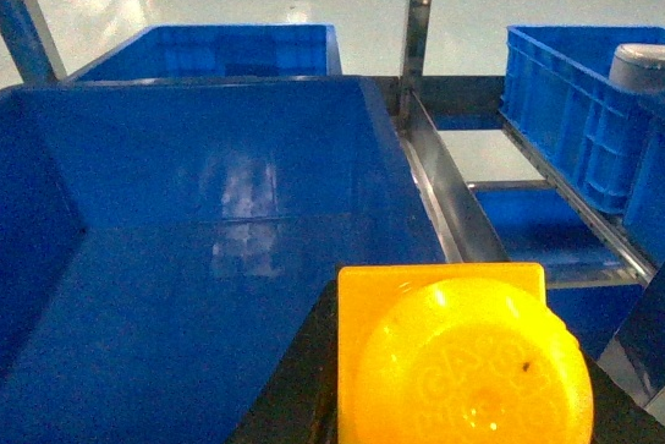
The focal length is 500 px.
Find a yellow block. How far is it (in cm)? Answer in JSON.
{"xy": [462, 374], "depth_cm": 6.0}
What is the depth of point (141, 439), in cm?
36.3
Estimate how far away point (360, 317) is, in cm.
7.2
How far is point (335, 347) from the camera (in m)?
0.073
